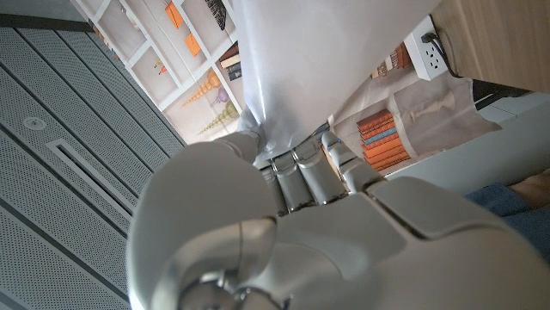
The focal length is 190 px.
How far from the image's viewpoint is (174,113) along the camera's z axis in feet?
2.531

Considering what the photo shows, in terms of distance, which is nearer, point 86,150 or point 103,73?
point 86,150

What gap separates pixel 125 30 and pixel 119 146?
2.696 feet

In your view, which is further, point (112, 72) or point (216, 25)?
point (112, 72)

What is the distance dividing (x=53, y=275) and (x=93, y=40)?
4.944ft

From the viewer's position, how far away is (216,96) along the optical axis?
0.704 m

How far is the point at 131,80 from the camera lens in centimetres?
158.3

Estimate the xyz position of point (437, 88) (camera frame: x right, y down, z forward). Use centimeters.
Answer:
(48.5, -19.1, 55.6)

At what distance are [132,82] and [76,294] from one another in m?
1.380

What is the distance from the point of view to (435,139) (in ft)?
1.909

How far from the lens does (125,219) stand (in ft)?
3.640

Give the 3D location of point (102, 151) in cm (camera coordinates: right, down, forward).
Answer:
(-103.2, -4.5, 117.2)

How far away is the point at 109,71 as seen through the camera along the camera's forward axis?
4.789 feet

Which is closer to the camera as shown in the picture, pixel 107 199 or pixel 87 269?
pixel 87 269

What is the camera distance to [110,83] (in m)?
1.414

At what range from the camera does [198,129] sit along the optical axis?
2.542ft

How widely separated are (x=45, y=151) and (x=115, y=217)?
0.442 m
